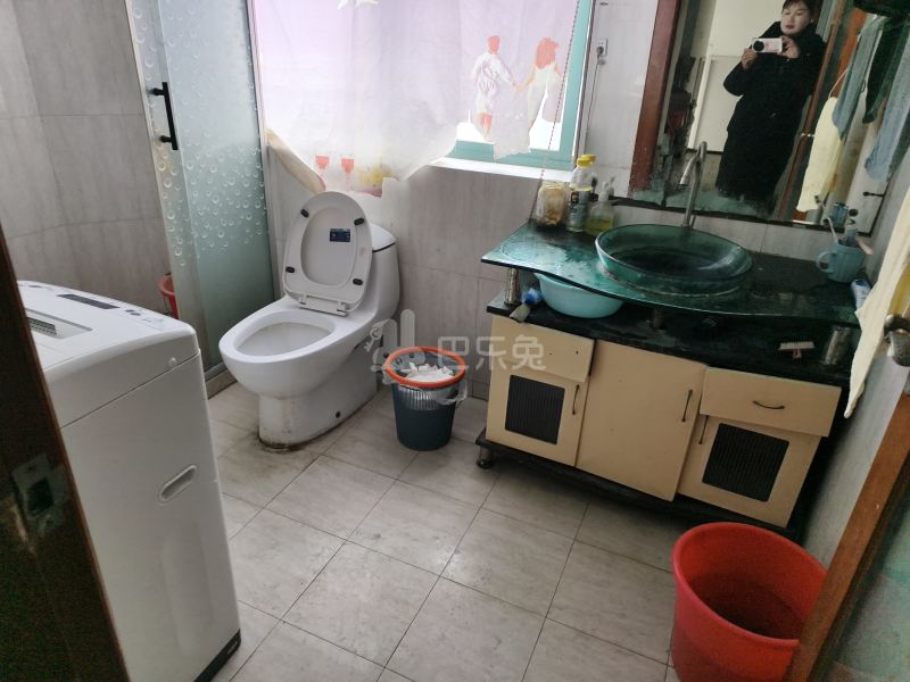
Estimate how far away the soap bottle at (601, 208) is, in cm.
196.1
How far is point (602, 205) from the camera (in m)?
1.93
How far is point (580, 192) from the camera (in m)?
1.94
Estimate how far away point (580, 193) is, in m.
1.94
